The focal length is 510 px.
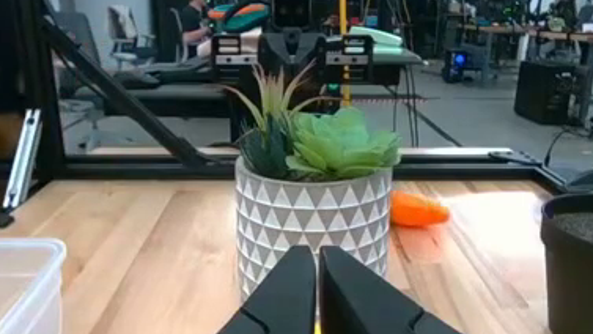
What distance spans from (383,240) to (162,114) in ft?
2.957

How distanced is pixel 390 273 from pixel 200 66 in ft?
3.034

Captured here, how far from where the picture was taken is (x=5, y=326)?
0.265m

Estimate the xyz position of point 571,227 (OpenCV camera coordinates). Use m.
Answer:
(0.220, 0.049, 0.416)

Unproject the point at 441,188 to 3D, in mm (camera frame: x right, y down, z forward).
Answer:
(209, 31, 750)

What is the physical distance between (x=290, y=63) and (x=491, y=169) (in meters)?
0.431

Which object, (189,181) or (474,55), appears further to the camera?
(474,55)

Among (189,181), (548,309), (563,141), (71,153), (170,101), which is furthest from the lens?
(563,141)

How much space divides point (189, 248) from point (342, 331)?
0.480 metres

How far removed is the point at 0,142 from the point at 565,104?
168.63 inches

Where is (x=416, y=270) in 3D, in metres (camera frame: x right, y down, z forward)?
(0.117, 0.102, 0.506)

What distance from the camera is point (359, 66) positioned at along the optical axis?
23.65 inches

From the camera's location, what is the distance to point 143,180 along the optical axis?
29.83 inches

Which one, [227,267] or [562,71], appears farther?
[562,71]

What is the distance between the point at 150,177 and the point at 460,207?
449 millimetres

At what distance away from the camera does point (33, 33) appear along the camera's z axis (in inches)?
27.23

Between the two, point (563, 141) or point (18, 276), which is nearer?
point (18, 276)

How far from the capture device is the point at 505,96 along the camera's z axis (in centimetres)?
520.6

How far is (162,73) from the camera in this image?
50.79 inches

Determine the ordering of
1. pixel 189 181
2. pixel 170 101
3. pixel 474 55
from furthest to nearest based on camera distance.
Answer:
pixel 474 55
pixel 170 101
pixel 189 181

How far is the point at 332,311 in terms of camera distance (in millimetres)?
87

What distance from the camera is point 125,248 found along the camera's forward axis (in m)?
0.539

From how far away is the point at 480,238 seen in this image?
1.917 ft
